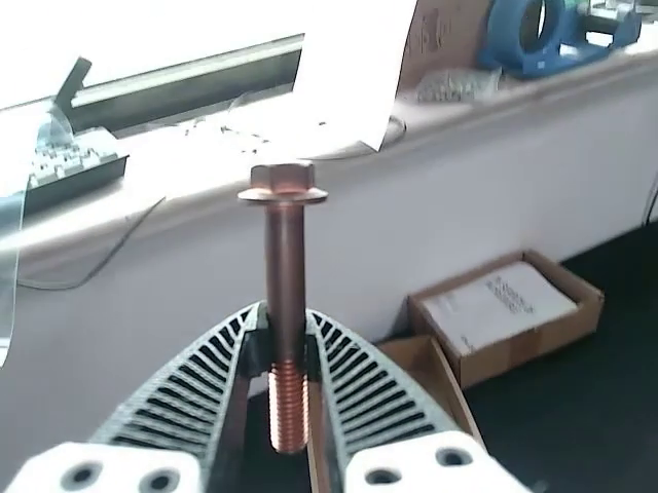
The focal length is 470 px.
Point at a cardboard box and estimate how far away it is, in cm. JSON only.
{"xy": [487, 362], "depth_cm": 51.0}
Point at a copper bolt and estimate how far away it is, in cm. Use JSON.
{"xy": [282, 187], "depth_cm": 11.5}
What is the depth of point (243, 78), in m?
0.521
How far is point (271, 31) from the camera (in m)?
0.524
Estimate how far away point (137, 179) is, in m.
0.393
